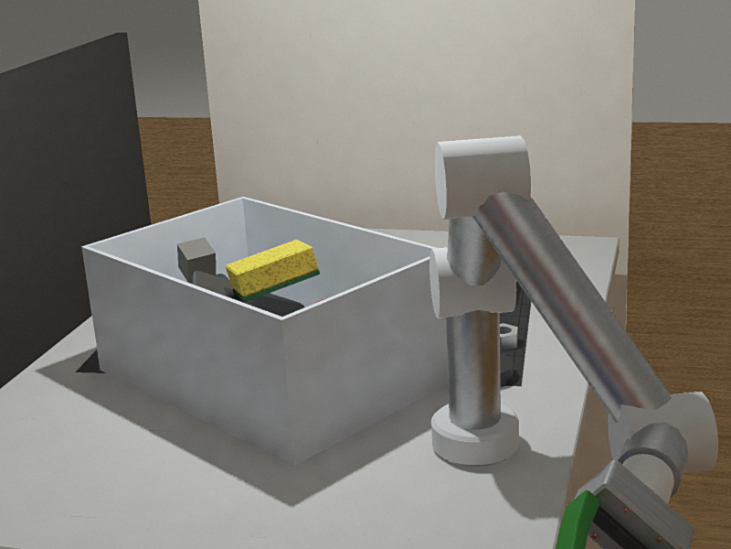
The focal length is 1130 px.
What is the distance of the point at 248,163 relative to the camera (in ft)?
6.806

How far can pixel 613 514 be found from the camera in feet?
2.918

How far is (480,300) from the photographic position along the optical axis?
1.144 metres

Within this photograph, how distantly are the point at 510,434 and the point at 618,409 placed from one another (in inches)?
7.93

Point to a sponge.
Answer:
(272,270)

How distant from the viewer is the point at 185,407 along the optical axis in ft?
4.422

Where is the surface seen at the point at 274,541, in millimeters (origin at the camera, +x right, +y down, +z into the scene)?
(-87, 256, 1090)

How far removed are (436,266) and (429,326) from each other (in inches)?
7.95

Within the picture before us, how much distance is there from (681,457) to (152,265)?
0.777m

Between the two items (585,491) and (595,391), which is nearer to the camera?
(585,491)

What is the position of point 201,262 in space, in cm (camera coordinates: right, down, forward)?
(-20.8, -1.6, 144.2)

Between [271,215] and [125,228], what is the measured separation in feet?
1.791

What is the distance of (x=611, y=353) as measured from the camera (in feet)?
3.324

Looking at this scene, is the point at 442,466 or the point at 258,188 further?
the point at 258,188

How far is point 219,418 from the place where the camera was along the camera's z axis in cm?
130.1

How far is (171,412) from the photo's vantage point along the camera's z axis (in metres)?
1.356

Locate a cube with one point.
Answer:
(195, 258)

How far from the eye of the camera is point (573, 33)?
6.024 feet
